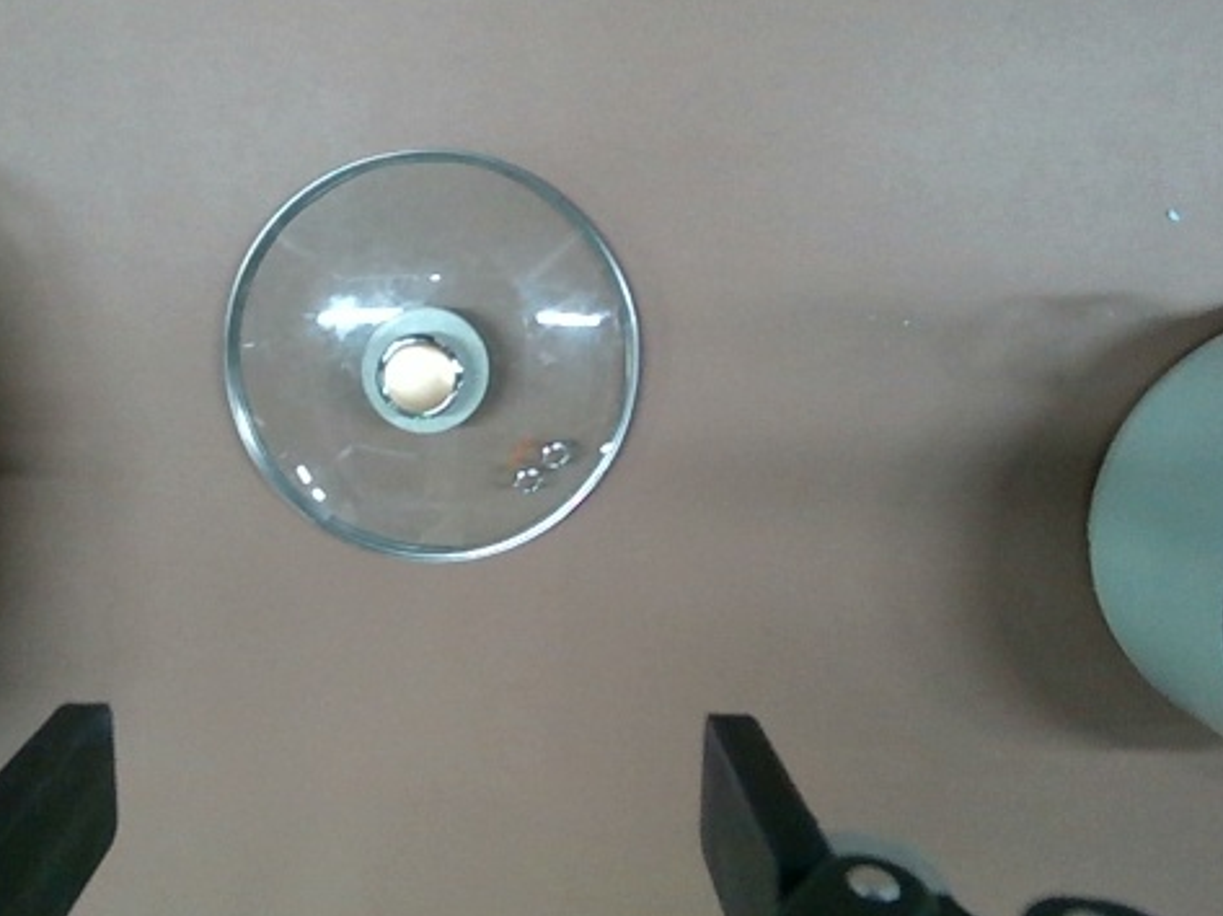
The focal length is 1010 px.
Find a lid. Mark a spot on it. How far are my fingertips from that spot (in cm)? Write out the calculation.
Where the fingertips would meet: pixel (410, 768), depth ≈ 16.4 cm
Lid: pixel (433, 324), depth ≈ 54.3 cm
Forward = object depth - fingertip depth = 54.3 - 16.4 = 37.9 cm
Right of the fingertips ≈ -1.2 cm
Down from the fingertips ≈ -9.7 cm
Distance = √(forward² + right² + down²) = √(37.9² + (-1.2)² + (-9.7)²) = 39.1 cm
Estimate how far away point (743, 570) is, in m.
0.59
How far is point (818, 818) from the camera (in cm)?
61.6
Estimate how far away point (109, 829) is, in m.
0.16
